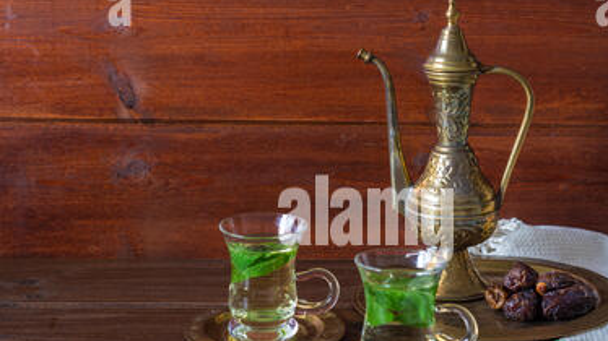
I want to know how far the teapot lid at 451,51 is from the brass saucer at 532,328. Report lengths in millimetres. -> 230 millimetres
Now determine: the glass tea cup at 405,315 or the teapot spout at 392,133, which is farther from the camera? -> the teapot spout
What's the depth to the spot at 221,203? Report lengths in millimetres. -> 1468 millimetres
Where along the depth axis is the brass saucer at 532,328, counting from the camera? Report lengths in millimetres. -> 1139 millimetres
Estimate the camera's range to the brass teapot at 452,158. Report lengths in millimetres. -> 1180 millimetres
Which sits further from the lens, the spot at 217,336 or the spot at 33,166? -> the spot at 33,166
